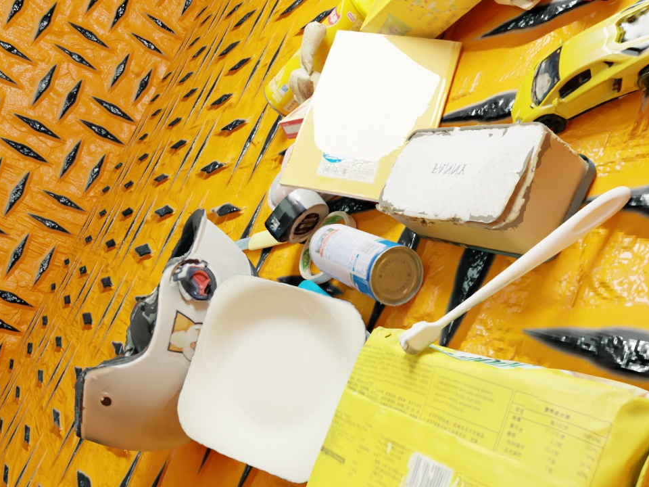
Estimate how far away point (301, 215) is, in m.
0.703
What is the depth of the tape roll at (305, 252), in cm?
68.8
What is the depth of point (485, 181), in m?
0.456
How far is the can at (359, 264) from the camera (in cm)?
58.0
